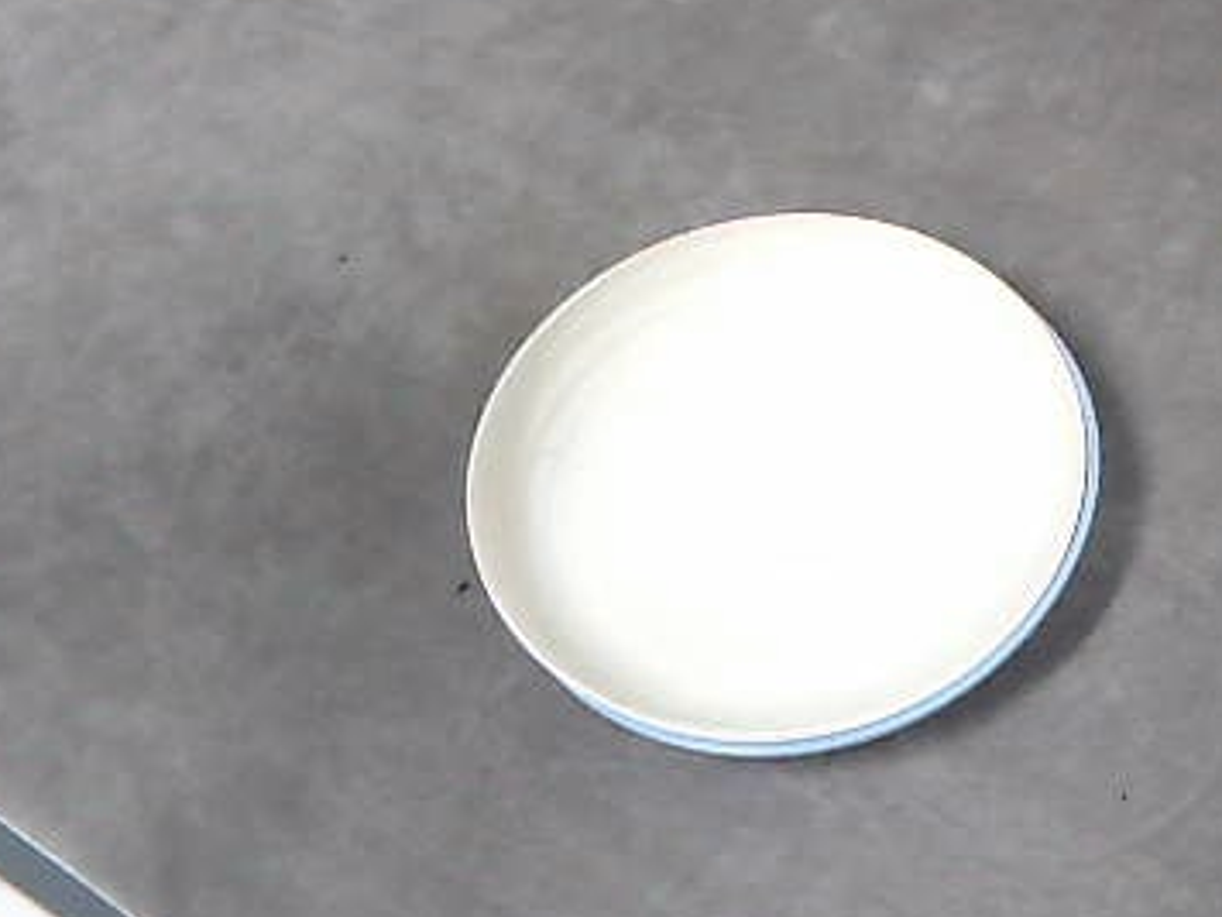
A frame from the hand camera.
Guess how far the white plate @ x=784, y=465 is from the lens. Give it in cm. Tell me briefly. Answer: Relative to the camera, the white plate @ x=784, y=465 sits at a depth of 52.2 cm.
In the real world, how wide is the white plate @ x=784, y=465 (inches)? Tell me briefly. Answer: The estimated width of the white plate @ x=784, y=465 is 7.7 in.
